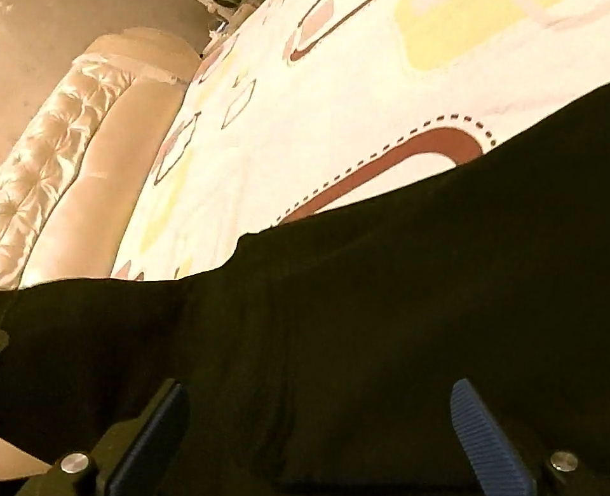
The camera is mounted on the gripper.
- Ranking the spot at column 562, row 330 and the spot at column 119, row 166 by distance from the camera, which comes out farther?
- The spot at column 119, row 166
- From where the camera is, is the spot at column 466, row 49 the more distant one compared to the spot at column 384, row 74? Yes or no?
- No
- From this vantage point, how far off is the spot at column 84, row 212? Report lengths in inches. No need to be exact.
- 45 in
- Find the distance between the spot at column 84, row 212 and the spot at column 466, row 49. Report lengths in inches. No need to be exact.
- 48 in
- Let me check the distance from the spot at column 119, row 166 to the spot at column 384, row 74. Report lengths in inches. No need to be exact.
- 47 in
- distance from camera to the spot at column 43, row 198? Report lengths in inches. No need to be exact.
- 44 in
